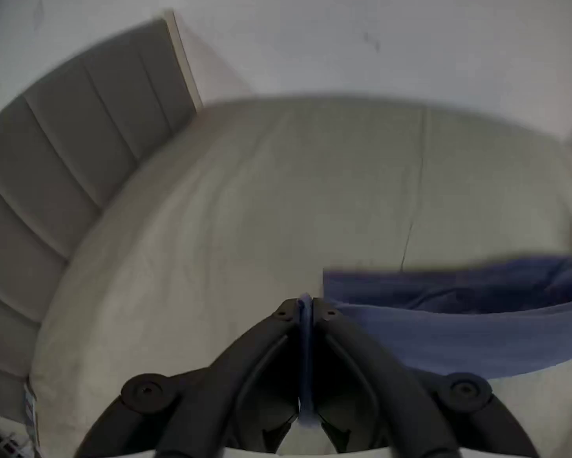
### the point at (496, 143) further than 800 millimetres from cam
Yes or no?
no

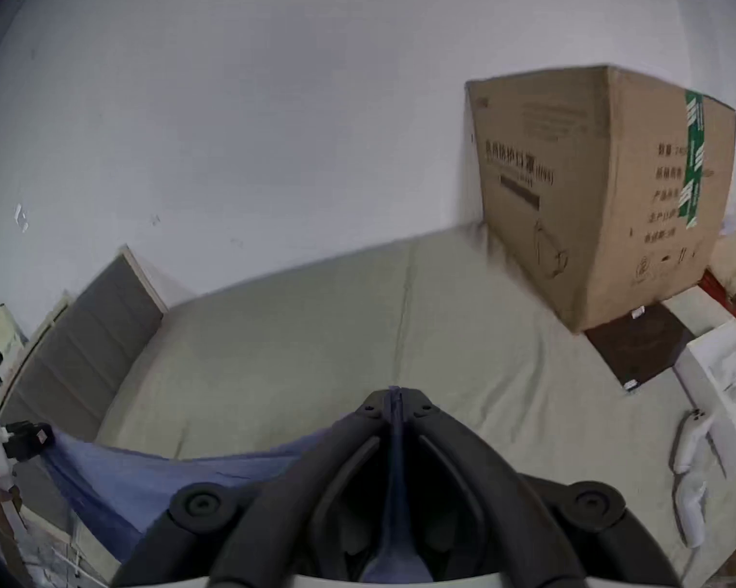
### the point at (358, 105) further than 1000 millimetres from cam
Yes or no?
no

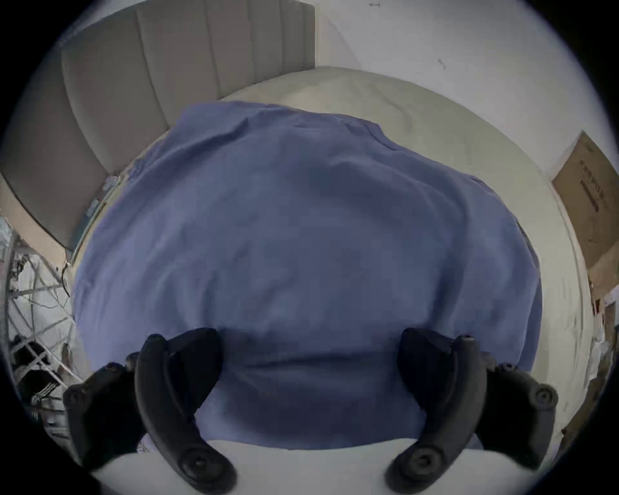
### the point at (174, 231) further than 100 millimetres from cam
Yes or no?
yes

